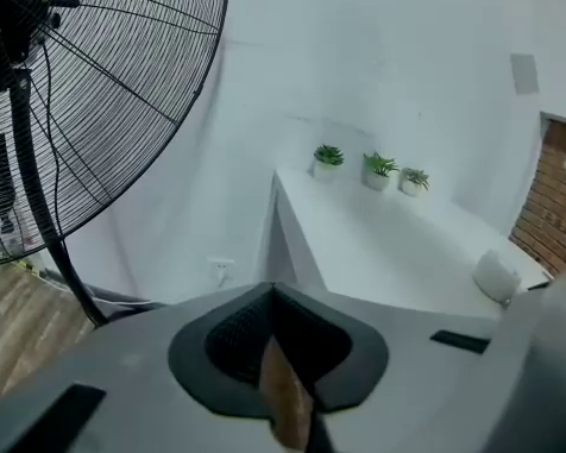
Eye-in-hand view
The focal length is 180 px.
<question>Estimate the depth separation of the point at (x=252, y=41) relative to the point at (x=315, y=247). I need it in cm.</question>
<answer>5.7 cm</answer>
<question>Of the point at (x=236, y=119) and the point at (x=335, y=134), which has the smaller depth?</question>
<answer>the point at (x=236, y=119)</answer>
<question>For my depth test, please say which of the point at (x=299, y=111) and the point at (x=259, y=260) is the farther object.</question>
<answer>the point at (x=259, y=260)</answer>
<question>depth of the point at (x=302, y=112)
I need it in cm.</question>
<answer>37.2 cm</answer>
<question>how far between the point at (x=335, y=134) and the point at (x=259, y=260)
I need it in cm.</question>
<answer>43.5 cm</answer>
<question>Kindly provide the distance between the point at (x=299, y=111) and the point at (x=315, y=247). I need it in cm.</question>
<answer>33.7 cm</answer>
